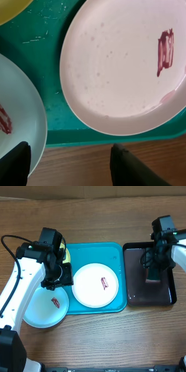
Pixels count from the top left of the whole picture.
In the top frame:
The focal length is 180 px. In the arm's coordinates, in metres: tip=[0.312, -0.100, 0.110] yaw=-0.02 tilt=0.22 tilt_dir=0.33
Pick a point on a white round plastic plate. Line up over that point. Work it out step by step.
White round plastic plate: pixel (125, 65)
Spot straight below the gripper: (48, 80)
Offset right in the image ~ 0.089 m
Offset up in the image ~ 0.014 m
Image right, in the arm's axes = (cos(yaw), sin(yaw)) = (cos(-0.02), sin(-0.02)) = (1.000, -0.020)
Image up, in the arm's axes = (-sin(yaw), cos(yaw)) = (0.020, 1.000)
Move = offset right * image right + offset up * image up = 0.089 * (1.000, -0.020) + 0.014 * (0.020, 1.000) = (0.089, 0.012) m
Goal = tip + move = (0.312, -0.100) + (0.089, 0.012) = (0.401, -0.088) m
Length of the move = sqrt(0.089**2 + 0.012**2) = 0.090 m
Already lined up (within 0.02 m)? 0.090 >= 0.02, so no
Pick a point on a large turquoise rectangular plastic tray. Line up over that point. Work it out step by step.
Large turquoise rectangular plastic tray: pixel (58, 123)
Spot straight below the gripper: (48, 80)
Offset right in the image ~ 0.010 m
Offset up in the image ~ -0.060 m
Image right, in the arm's axes = (cos(yaw), sin(yaw)) = (cos(-0.02), sin(-0.02)) = (1.000, -0.020)
Image up, in the arm's axes = (-sin(yaw), cos(yaw)) = (0.020, 1.000)
Move = offset right * image right + offset up * image up = 0.010 * (1.000, -0.020) + (-0.060) * (0.020, 1.000) = (0.009, -0.060) m
Goal = tip + move = (0.312, -0.100) + (0.009, -0.060) = (0.321, -0.160) m
Length of the move = sqrt(0.009**2 + (-0.060)**2) = 0.061 m
Already lined up (within 0.02 m)? 0.061 >= 0.02, so no
